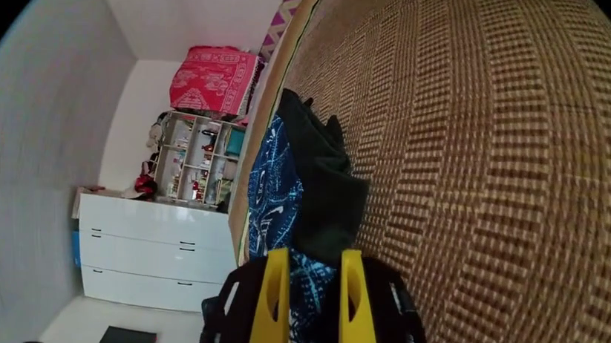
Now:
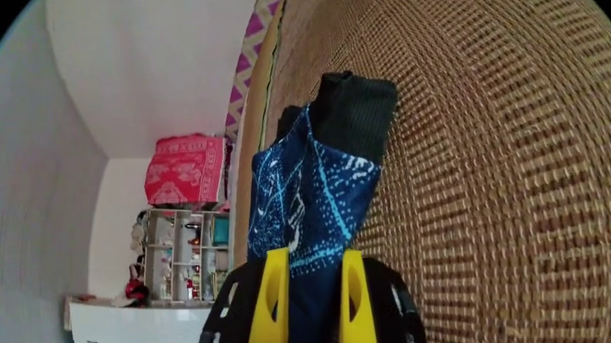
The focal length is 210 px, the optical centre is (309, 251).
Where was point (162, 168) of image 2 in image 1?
[190, 74]
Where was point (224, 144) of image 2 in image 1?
[257, 61]
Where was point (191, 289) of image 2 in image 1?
[196, 191]
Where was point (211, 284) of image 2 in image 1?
[215, 190]
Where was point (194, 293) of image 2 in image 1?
[198, 195]
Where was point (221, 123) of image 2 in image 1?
[258, 41]
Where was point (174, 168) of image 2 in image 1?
[203, 76]
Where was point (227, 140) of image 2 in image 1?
[260, 58]
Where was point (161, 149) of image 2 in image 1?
[193, 56]
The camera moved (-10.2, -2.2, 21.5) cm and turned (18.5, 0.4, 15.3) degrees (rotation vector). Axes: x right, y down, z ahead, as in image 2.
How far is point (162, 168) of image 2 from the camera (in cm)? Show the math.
Same point in image 1: (190, 74)
Lens distortion: too large to triangulate
Depth by eye ≈ 245.2 cm
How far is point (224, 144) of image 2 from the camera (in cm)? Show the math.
Same point in image 1: (257, 61)
Lens distortion: too large to triangulate
Depth by eye ≈ 260.0 cm
